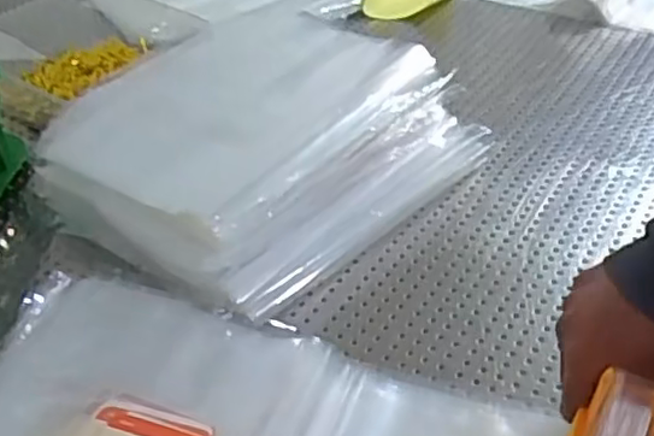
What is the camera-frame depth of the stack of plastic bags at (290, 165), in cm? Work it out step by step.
Edge pixels: (118, 257), (418, 45)
Real size across the view ≈ 32.8 cm
Size in the image = √((418 − 118)² + (257 − 45)²) = 367 px
Focal length ≈ 760 px
Distance = focal length × real size / size in the image = 760 × 32.8 / 367 = 67.9 cm
